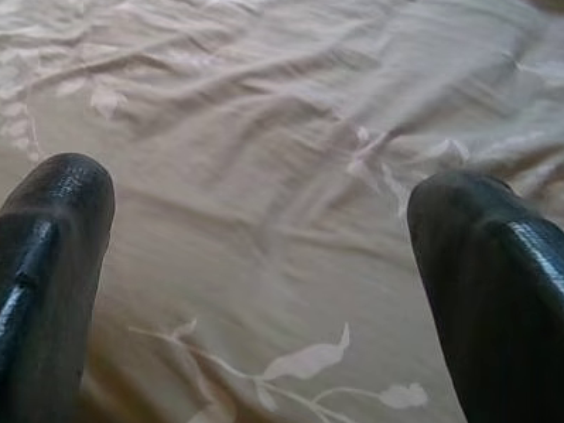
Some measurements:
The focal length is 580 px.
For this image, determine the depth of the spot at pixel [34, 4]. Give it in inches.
23.3 inches
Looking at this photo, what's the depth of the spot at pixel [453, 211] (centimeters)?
9.2 centimeters
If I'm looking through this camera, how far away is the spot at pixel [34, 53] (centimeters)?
54.8 centimeters
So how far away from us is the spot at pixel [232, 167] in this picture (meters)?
0.491 meters
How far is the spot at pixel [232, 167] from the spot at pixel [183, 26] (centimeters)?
20.1 centimeters
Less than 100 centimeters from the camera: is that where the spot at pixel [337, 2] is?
yes
